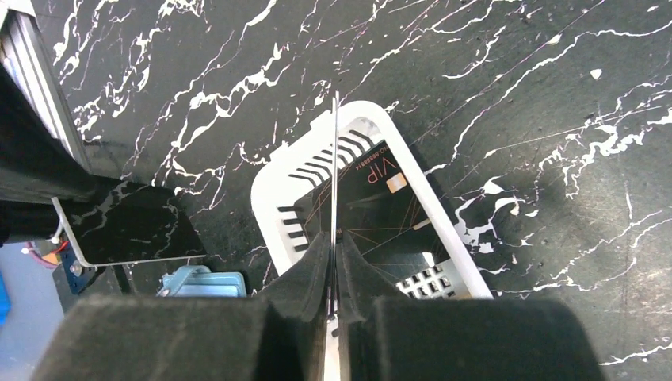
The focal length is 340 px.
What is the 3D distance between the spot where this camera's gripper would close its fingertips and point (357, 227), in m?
0.072

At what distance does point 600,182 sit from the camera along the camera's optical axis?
16.9 centimetres

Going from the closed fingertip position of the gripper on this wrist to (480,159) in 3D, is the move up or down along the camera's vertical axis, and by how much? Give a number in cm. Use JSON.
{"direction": "up", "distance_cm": 3.9}

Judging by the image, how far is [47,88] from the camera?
460 millimetres

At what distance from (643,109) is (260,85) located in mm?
241

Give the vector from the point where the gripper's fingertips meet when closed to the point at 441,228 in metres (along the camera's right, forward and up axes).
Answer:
(0.052, 0.016, 0.003)

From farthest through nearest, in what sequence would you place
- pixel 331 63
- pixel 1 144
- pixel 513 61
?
pixel 331 63
pixel 513 61
pixel 1 144

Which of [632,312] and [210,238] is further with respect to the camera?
[210,238]

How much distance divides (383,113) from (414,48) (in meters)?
0.064

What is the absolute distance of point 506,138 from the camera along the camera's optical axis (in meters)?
0.189

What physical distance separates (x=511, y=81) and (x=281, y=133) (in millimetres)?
160

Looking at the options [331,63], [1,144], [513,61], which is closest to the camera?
[1,144]

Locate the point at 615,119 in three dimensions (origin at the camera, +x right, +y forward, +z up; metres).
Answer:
(0.136, 0.166, 0.036)

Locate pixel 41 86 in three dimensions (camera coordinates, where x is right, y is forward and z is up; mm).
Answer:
(-407, 469, 147)

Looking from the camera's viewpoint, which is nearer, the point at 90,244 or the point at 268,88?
the point at 90,244

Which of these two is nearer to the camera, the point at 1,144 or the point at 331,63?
the point at 1,144

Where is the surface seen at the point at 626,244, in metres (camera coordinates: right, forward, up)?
(0.140, 0.164, -0.024)

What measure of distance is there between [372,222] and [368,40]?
4.79 inches

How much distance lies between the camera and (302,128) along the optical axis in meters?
0.256

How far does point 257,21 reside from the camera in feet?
0.908

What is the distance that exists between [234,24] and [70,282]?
1.217 ft

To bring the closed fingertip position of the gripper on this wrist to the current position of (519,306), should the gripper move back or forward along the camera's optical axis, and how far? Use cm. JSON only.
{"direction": "back", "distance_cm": 11.6}

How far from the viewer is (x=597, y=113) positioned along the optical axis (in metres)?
0.169

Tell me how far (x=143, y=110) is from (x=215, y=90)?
0.106 meters

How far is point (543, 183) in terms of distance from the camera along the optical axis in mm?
181

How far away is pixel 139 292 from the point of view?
1.168 feet

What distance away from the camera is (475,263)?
197 millimetres
